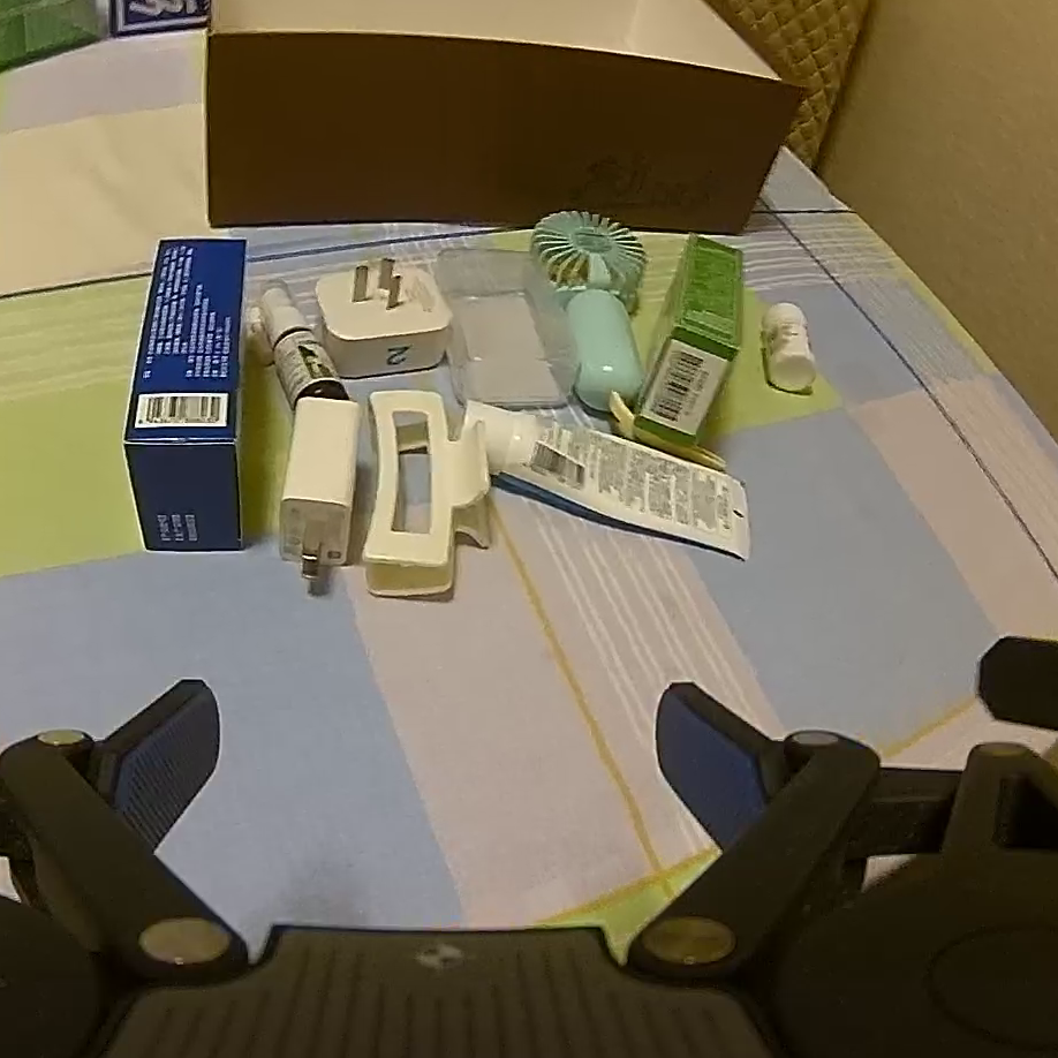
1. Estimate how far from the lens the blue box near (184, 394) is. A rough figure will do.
Approximately 0.29m.
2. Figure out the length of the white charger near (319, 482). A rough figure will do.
I make the white charger near (319, 482) about 0.07m.
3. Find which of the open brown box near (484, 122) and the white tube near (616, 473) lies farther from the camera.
The open brown box is more distant.
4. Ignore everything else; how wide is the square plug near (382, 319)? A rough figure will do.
It measures about 0.06m.
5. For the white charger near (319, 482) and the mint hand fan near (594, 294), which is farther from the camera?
The mint hand fan is the farther one.
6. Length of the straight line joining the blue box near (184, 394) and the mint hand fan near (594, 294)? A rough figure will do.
The distance is about 0.22m.
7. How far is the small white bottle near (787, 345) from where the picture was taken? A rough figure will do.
It's 0.42m away.
